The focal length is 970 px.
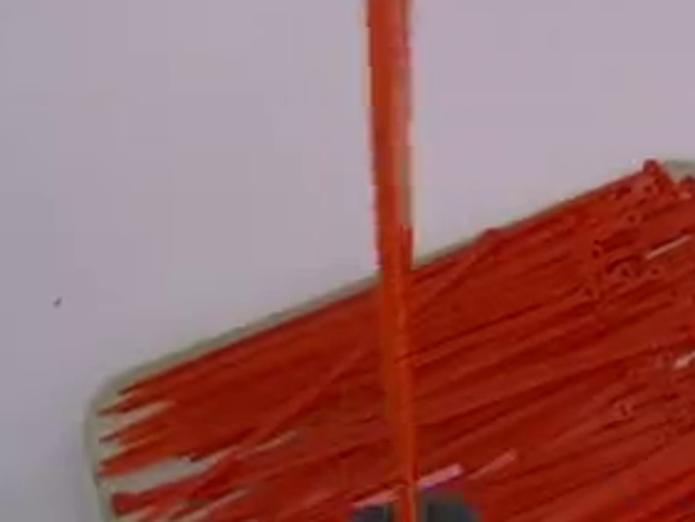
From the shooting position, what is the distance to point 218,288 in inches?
21.36

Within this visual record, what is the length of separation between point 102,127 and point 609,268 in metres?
0.320

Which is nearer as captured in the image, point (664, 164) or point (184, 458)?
point (184, 458)

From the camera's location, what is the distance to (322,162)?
0.581m

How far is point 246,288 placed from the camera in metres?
0.541

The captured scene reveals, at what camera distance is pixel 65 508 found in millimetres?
488

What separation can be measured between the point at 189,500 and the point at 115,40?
32.1 cm

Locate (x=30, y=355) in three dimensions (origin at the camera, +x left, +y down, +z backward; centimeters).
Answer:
(16.8, 4.9, -53.3)

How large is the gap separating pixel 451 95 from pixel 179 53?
0.182 m

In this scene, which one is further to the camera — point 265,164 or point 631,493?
point 265,164

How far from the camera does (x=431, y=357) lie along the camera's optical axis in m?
0.500

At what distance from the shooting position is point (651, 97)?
1.913 ft

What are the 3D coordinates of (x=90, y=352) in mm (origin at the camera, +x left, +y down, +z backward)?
(136, 48, -530)

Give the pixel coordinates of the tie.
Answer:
(394, 85)

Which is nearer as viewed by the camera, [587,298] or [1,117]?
[587,298]

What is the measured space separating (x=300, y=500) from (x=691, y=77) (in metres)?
0.349

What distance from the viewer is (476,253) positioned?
0.527 m

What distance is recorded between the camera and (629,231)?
0.522 meters
